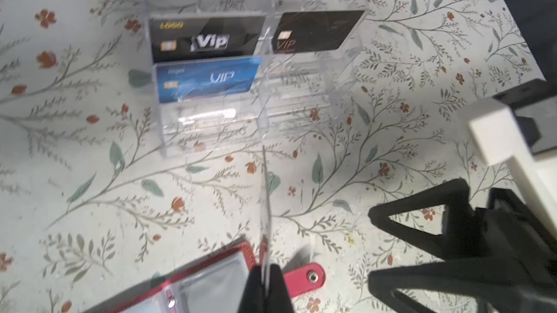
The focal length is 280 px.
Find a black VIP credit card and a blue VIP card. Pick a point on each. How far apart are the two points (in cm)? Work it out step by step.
Black VIP credit card: at (318, 30), depth ≈ 26.2 cm
Blue VIP card: at (211, 77), depth ≈ 24.4 cm
Difference across the image ≈ 10.5 cm
Depth difference = 26.2 − 24.4 = 1.8 cm
Distance = √(difference across the image² + depth difference²) = √(10.5² + 1.8²) = 10.7 cm
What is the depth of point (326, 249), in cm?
29.3
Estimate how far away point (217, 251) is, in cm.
26.0
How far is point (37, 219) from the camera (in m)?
0.225
